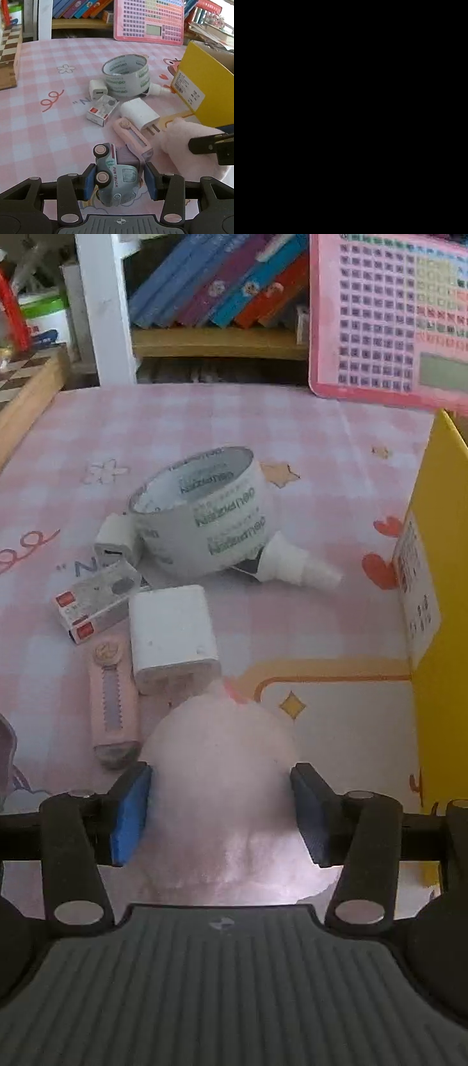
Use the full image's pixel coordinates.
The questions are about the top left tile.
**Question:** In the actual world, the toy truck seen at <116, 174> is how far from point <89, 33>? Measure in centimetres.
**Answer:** 56.3

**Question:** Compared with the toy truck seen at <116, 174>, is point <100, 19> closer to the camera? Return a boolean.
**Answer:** false

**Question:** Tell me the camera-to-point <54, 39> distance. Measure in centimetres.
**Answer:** 47.3

